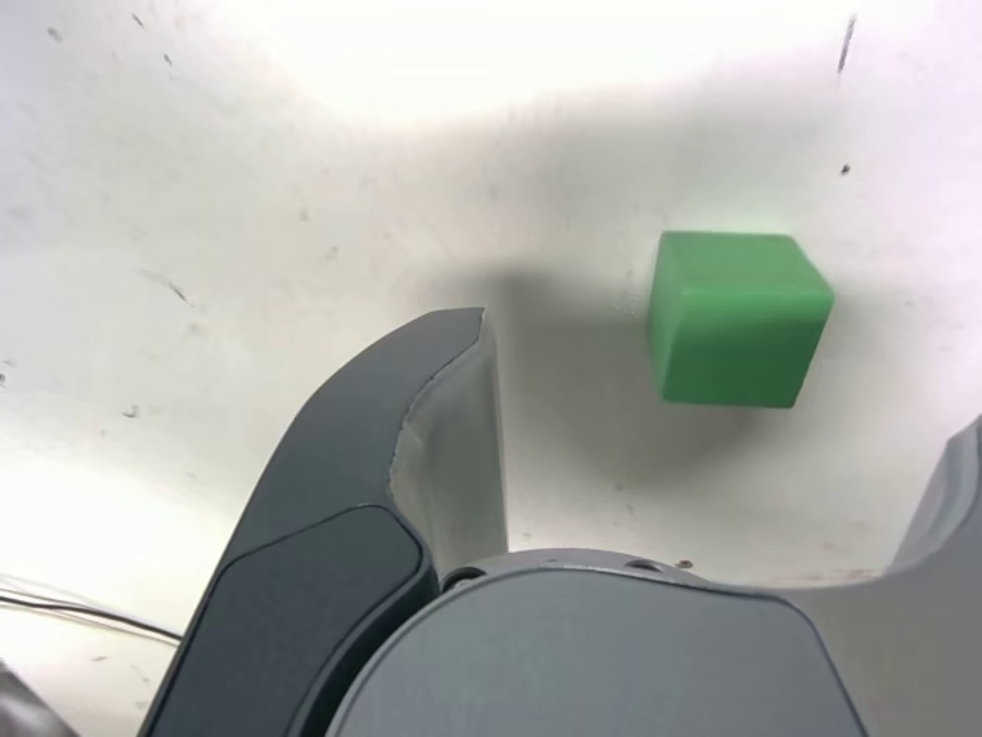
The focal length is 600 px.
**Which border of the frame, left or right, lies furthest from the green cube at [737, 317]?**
Left

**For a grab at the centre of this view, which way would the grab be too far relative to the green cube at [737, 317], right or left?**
Left

